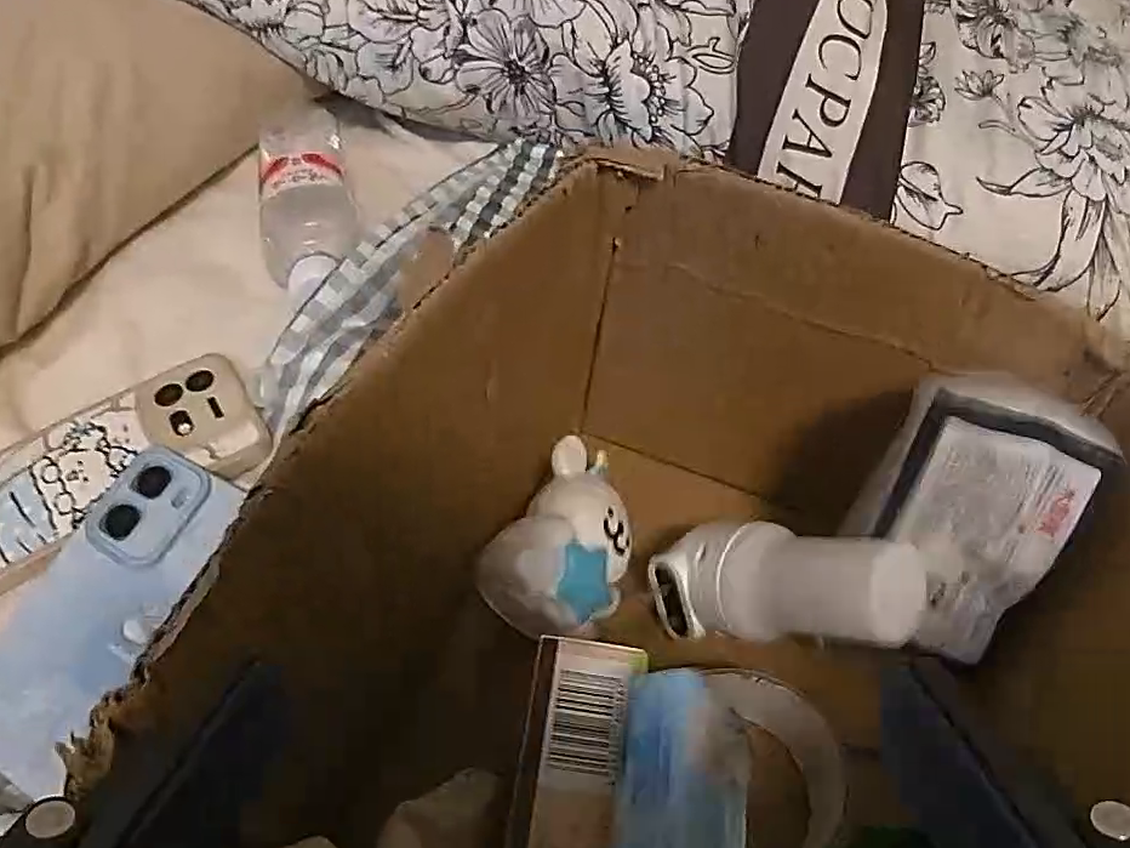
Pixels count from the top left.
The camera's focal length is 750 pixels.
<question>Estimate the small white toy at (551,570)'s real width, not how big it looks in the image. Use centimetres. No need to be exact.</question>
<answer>About 4 cm</answer>
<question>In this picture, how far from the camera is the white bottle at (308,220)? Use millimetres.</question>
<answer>About 402 mm</answer>
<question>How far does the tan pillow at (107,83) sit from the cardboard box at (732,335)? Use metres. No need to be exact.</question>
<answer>About 0.44 m</answer>
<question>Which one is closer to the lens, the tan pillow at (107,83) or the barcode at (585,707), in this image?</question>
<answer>The barcode</answer>
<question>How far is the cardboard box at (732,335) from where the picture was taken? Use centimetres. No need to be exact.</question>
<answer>About 28 cm</answer>
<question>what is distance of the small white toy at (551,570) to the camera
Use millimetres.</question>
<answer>About 249 mm</answer>
